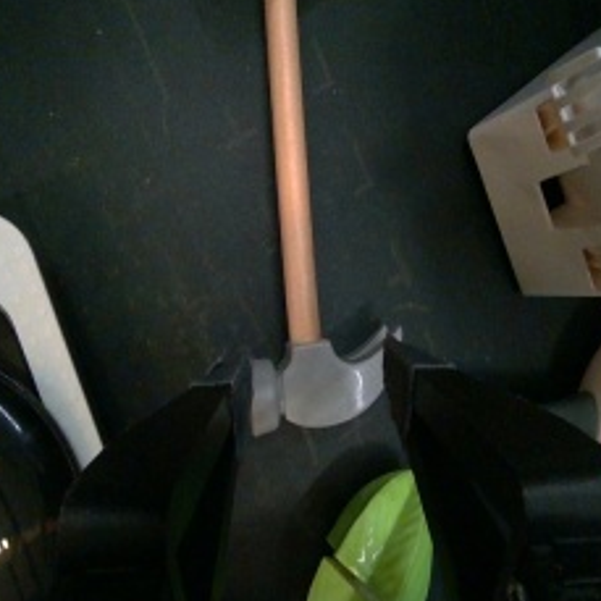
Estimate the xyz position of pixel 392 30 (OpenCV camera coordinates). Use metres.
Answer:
(0.045, -0.099, 0.202)

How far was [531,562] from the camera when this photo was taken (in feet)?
0.235

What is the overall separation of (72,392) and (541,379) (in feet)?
0.726

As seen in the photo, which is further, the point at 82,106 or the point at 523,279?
the point at 523,279

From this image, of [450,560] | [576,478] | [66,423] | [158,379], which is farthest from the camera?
[158,379]

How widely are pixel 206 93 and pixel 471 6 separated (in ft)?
0.456

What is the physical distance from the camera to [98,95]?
174 mm

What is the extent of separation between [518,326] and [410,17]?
129 mm

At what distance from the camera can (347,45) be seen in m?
0.197

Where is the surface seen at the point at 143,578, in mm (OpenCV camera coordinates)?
(-27, 35, 69)

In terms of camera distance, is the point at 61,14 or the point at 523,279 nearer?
the point at 61,14

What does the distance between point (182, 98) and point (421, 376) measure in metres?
0.135

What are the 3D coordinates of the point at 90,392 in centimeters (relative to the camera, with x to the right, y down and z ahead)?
(-8.9, 2.9, 17.2)

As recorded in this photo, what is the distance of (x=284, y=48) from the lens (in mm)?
178

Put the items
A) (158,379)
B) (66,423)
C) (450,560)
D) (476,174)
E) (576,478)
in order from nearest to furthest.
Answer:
(576,478)
(450,560)
(66,423)
(158,379)
(476,174)

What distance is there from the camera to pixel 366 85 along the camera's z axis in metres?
0.199

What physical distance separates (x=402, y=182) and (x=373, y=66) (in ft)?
0.143

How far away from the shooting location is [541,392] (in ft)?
0.704

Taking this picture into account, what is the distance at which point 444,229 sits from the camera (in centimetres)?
20.6

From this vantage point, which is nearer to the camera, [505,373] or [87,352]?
[87,352]

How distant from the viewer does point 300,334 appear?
0.177m

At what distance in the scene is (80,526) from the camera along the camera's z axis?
0.069 meters

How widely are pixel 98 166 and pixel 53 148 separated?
1.8 centimetres
